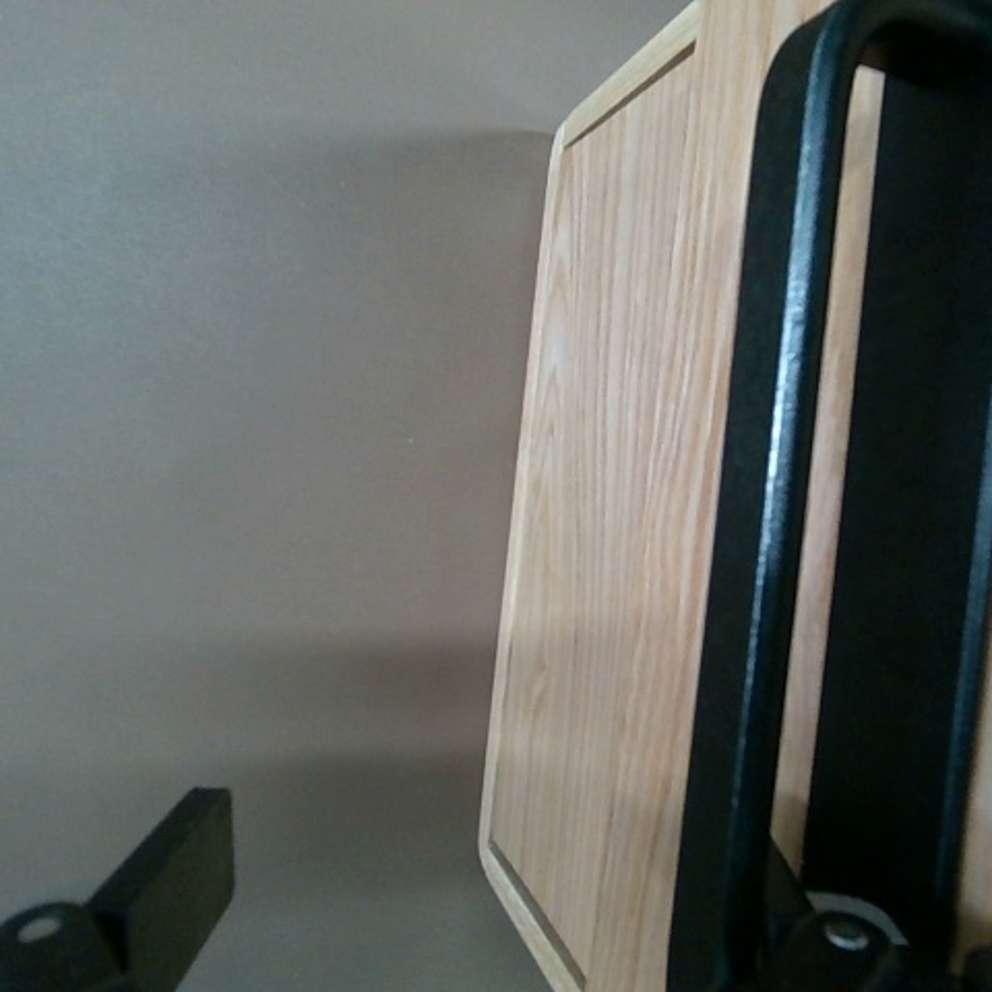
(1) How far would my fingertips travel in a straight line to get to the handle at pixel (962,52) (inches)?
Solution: about 5.7 in
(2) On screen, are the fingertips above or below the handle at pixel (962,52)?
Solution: below
